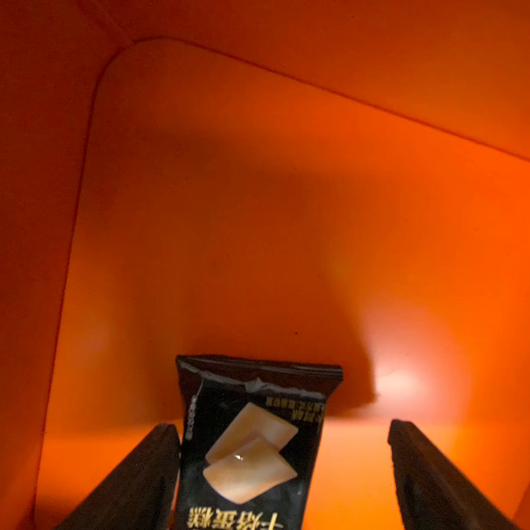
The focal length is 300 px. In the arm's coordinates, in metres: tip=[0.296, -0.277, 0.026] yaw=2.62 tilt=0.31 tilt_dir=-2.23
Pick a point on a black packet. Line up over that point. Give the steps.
Black packet: at (253, 441)
Spot straight below the gripper: (278, 435)
Offset right in the image ≈ -0.008 m
Offset up in the image ≈ 0.001 m
Image right, in the arm's axes = (cos(yaw), sin(yaw)) = (cos(2.62), sin(2.62)) = (-0.867, 0.498)
Image up, in the arm's axes = (-sin(yaw), cos(yaw)) = (-0.498, -0.867)
Move = offset right × image right + offset up × image up = -0.008 × (-0.867, 0.498) + 0.001 × (-0.498, -0.867) = (0.006, -0.005) m
Target = tip + move = (0.296, -0.277) + (0.006, -0.005) = (0.302, -0.282) m
Distance to move = √(0.006² + (-0.005)²) = 0.008 m
Lined up already (within 0.02 m)? 0.008 < 0.02, so yes
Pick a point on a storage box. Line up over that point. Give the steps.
Storage box: at (262, 207)
Spot straight below the gripper: (278, 435)
Offset right in the image ≈ -0.004 m
Offset up in the image ≈ 0.067 m
Image right, in the arm's axes = (cos(yaw), sin(yaw)) = (cos(2.62), sin(2.62)) = (-0.867, 0.498)
Image up, in the arm's axes = (-sin(yaw), cos(yaw)) = (-0.498, -0.867)
Move = offset right × image right + offset up × image up = -0.004 × (-0.867, 0.498) + 0.067 × (-0.498, -0.867) = (-0.030, -0.060) m
Target = tip + move = (0.296, -0.277) + (-0.030, -0.060) = (0.266, -0.337) m
Distance to move = √((-0.030)² + (-0.060)²) = 0.067 m
Lined up already (within 0.02 m)? 0.067 ≥ 0.02, so no
